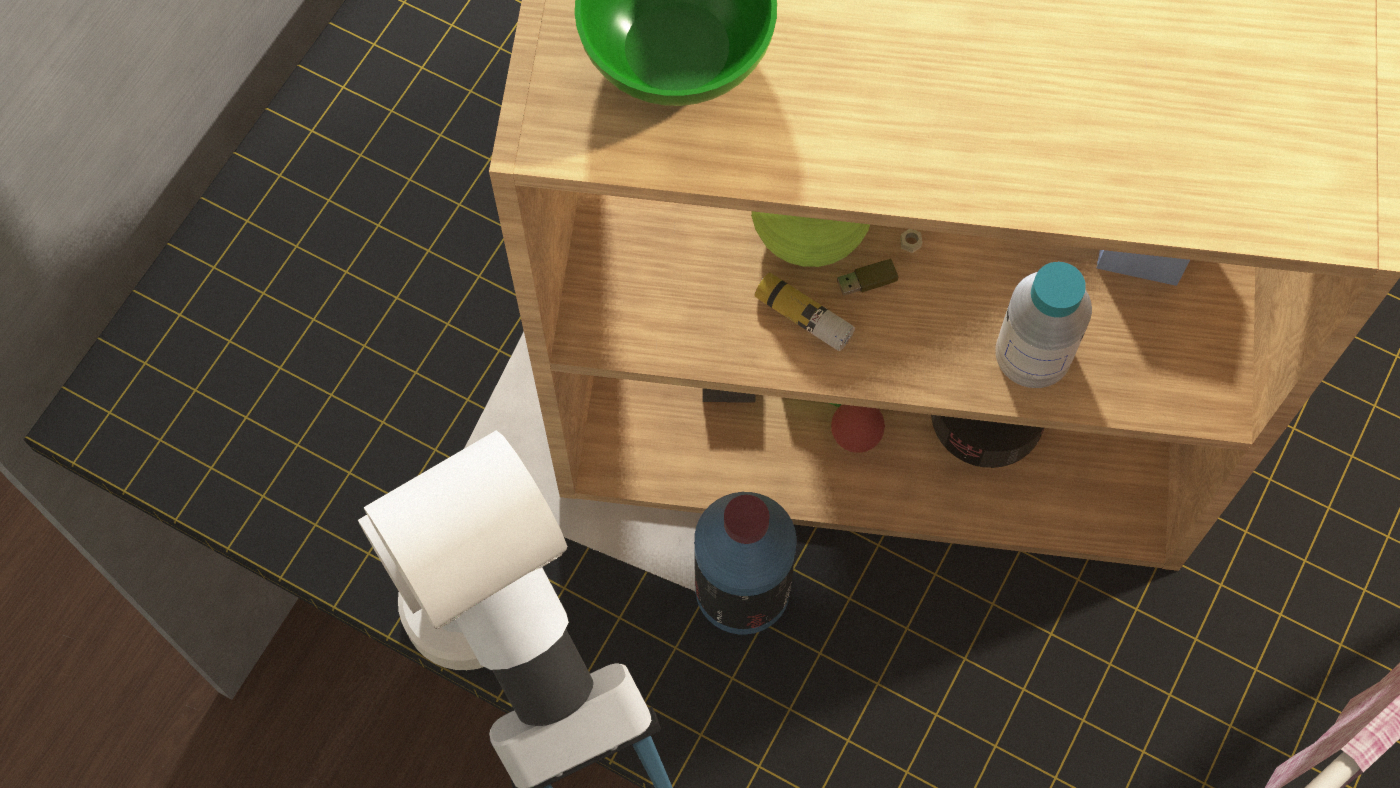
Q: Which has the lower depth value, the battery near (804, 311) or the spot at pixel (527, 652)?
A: The spot at pixel (527, 652).
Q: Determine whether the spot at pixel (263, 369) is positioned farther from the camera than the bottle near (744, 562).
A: Yep.
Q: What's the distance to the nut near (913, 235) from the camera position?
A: Approx. 4.1 feet.
